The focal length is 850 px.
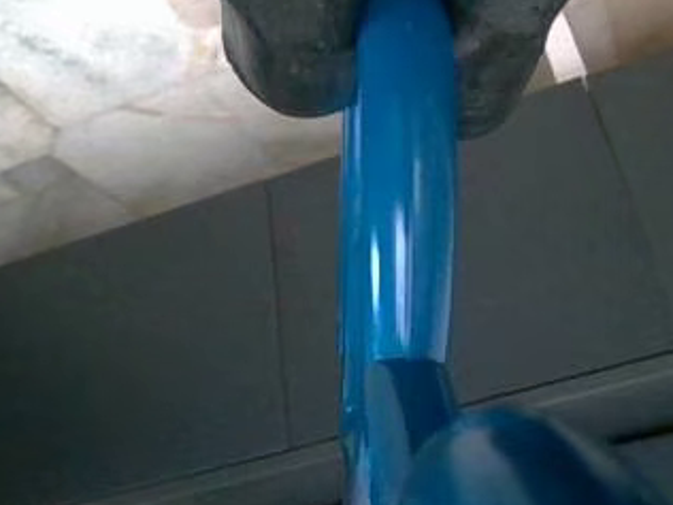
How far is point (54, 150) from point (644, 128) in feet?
2.79

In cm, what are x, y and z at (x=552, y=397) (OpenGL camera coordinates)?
(19.0, -12.6, -75.2)

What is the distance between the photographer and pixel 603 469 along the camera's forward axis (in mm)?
61

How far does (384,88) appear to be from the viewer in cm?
7.2

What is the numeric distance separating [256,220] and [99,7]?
346 mm

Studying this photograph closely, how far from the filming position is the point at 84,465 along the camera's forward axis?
0.90 m

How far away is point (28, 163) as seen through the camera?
4.270 feet

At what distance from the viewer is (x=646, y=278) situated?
2.536ft

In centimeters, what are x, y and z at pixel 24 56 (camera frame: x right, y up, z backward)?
(-40.8, 25.8, -110.8)

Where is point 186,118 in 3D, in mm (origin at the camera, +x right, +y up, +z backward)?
(-220, 199, -1249)

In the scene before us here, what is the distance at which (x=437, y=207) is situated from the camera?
7.6 cm

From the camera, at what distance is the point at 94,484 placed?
88.3cm

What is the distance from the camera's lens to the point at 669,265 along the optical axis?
30.35 inches

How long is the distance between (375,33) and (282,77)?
0.037 ft

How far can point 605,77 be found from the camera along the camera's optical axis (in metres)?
0.90
